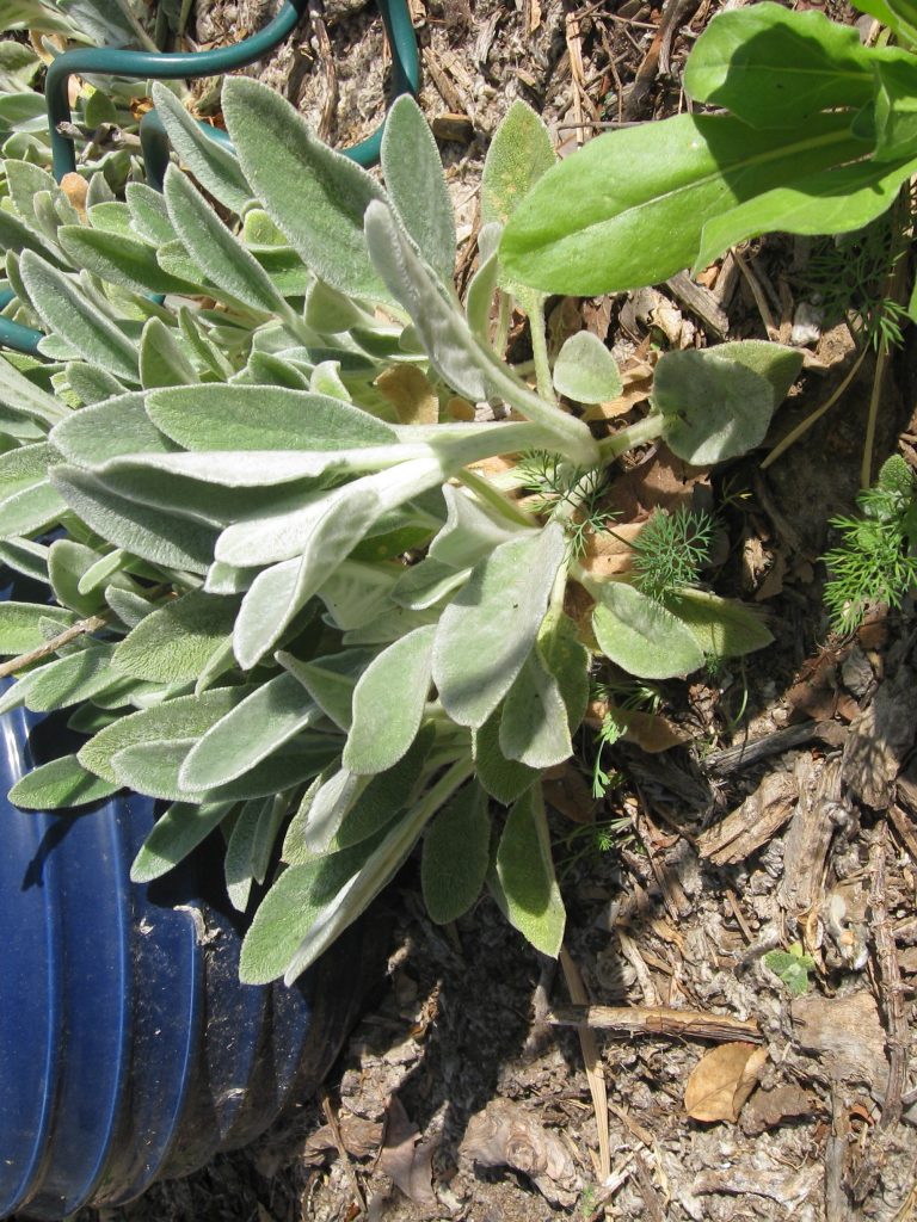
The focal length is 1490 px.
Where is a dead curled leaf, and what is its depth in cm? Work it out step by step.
Pixel: (522, 1150)
Endpoints: (472, 1116), (578, 1190)
Size in the image = √((578 - 472)² + (1190 - 1116)²) = 129 px
Actual size ≈ 5.5 cm
Depth = focal length · actual size / size in the image = 1490 · 5.5 / 129 = 63.5 cm
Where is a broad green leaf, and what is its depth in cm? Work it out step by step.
Pixel: (657, 198)
Endpoints: (500, 257), (848, 119)
Size in the image = √((848 - 500)² + (257 - 119)²) = 374 px
Actual size ≈ 11.6 cm
Depth = focal length · actual size / size in the image = 1490 · 11.6 / 374 = 46.2 cm
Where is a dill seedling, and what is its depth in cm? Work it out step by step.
Pixel: (617, 723)
Endpoints: (592, 795), (633, 679)
Size in the image = √((633 - 592)² + (795 - 679)²) = 123 px
Actual size ≈ 4.7 cm
Depth = focal length · actual size / size in the image = 1490 · 4.7 / 123 = 56.9 cm
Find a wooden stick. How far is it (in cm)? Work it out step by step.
Pixel: (654, 1020)
Endpoints: (549, 1013), (759, 1030)
Size in the image = √((759 - 549)² + (1030 - 1013)²) = 211 px
Actual size ≈ 8.4 cm
Depth = focal length · actual size / size in the image = 1490 · 8.4 / 211 = 59.3 cm
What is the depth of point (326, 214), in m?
0.49
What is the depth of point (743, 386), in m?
0.49
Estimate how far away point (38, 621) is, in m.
0.60
